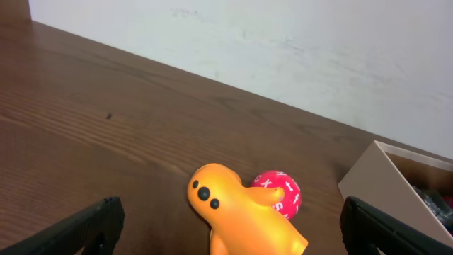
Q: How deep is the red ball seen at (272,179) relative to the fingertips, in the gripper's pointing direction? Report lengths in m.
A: Around 0.150 m to go.
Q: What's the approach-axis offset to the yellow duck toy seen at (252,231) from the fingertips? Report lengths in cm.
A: 8.1 cm along the approach axis.
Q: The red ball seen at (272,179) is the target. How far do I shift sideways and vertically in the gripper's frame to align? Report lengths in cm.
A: In the gripper's frame, pointing the fingers straight at the red ball seen at (272,179) calls for a shift of 5.4 cm to the right and 10.4 cm down.
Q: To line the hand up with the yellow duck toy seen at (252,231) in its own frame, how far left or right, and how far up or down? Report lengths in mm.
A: It's 23 mm to the right and 110 mm down in the gripper's frame.
